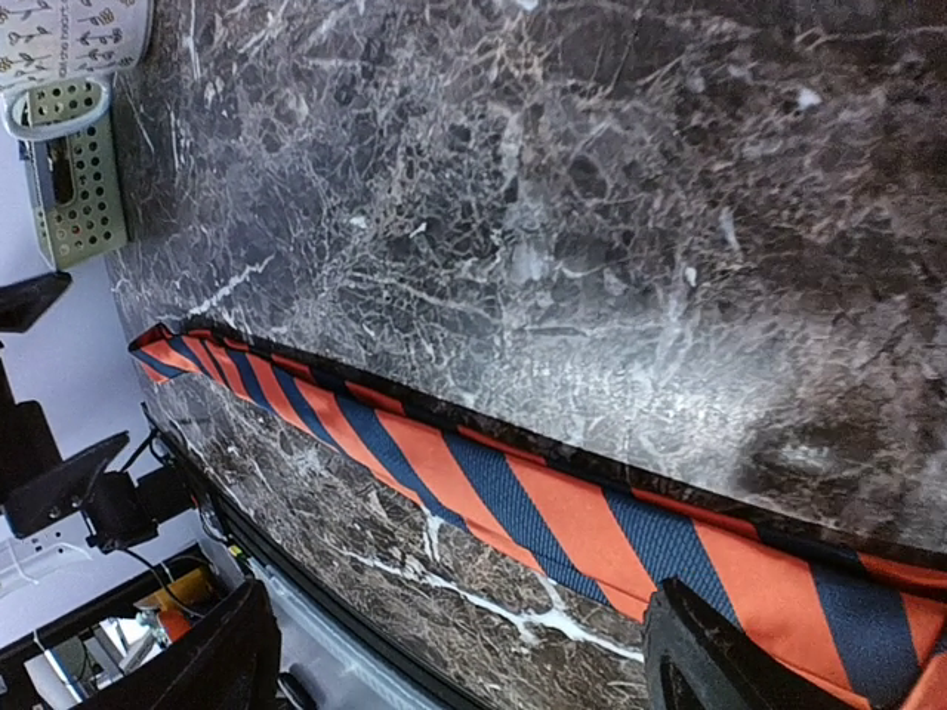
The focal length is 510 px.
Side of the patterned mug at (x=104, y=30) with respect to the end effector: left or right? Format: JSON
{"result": "left"}
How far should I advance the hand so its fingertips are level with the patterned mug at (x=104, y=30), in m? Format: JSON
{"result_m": 0.220}
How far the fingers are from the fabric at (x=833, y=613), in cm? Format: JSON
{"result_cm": 8.9}
